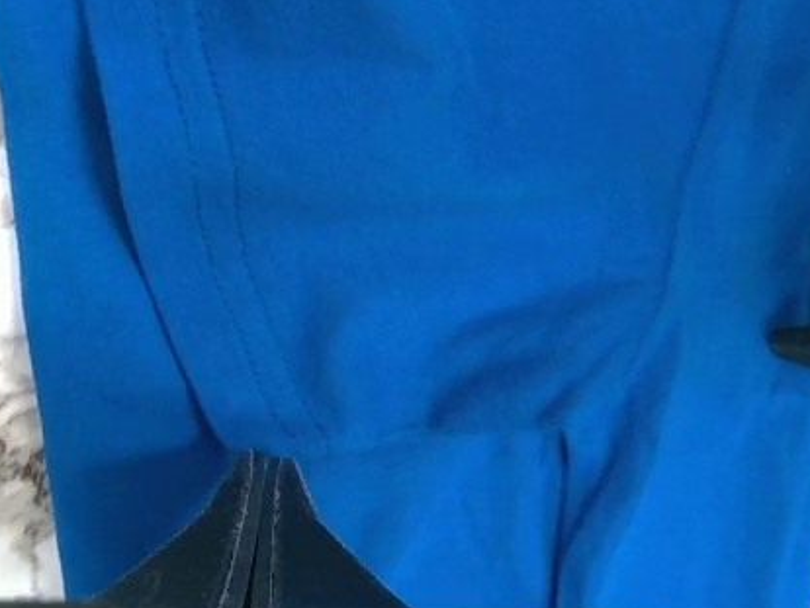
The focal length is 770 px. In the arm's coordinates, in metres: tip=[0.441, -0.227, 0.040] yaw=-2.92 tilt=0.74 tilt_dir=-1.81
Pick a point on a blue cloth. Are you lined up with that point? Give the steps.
Blue cloth: pixel (419, 198)
Where the gripper would land if it went straight down: (246, 455)
Offset right in the picture ≈ 0.032 m
Offset up in the picture ≈ 0.052 m
Picture right, in the arm's axes = (cos(yaw), sin(yaw)) = (cos(-2.92), sin(-2.92)) = (-0.976, -0.220)
Picture up, in the arm's axes = (-sin(yaw), cos(yaw)) = (0.220, -0.976)
Move = offset right × picture right + offset up × picture up = 0.032 × (-0.976, -0.220) + 0.052 × (0.220, -0.976) = (-0.020, -0.058) m
Goal = tip + move = (0.441, -0.227) + (-0.020, -0.058) = (0.421, -0.285) m
Distance to move = √((-0.020)² + (-0.058)²) = 0.061 m
Lined up (within 0.02 m)? 0.061 ≥ 0.02, so no
